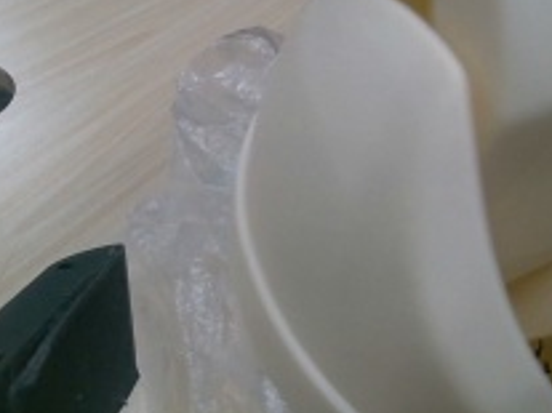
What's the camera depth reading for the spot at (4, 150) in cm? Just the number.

29.3

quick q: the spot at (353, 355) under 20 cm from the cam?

Yes

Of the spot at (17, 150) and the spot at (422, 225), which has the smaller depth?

spot at (422, 225)

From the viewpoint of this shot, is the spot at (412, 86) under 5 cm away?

No

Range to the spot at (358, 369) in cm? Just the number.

8.3

